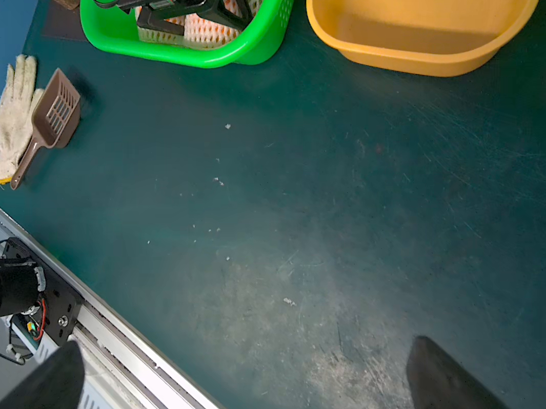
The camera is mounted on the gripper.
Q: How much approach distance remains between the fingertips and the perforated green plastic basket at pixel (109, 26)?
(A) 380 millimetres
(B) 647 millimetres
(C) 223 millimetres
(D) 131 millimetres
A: A
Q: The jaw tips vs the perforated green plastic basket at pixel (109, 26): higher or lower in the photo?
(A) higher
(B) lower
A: B
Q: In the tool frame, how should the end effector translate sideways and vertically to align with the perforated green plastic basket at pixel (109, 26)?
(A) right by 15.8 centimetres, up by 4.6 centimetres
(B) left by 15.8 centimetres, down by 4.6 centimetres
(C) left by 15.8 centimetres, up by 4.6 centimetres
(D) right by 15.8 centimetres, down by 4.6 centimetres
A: C
